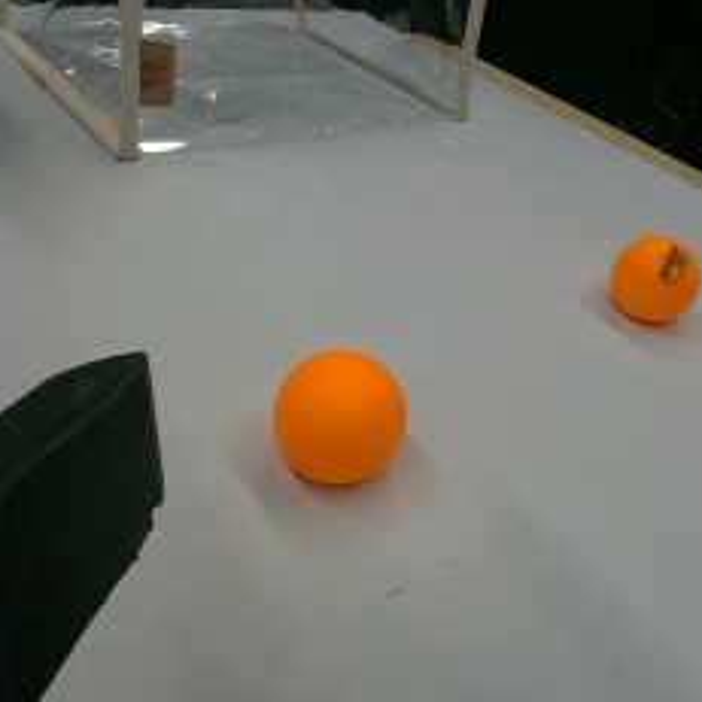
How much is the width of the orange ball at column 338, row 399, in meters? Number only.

0.038

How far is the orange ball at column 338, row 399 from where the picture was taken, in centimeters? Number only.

18.6

